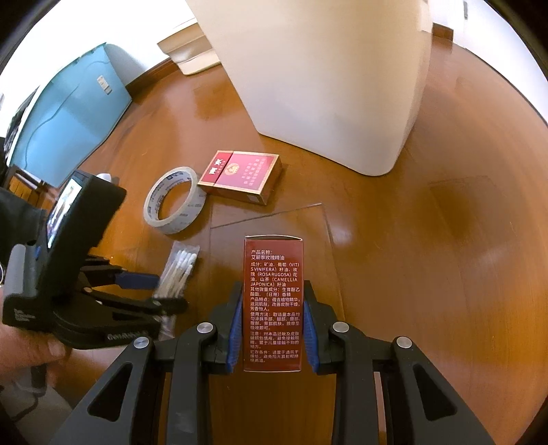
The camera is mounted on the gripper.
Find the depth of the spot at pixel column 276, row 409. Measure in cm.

About 13.2 cm

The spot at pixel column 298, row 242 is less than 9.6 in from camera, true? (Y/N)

Y

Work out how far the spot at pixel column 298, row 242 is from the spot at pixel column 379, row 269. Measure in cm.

About 9.7 cm

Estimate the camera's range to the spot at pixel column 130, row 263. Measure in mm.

About 239 mm

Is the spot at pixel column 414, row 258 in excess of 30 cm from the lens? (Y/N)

N

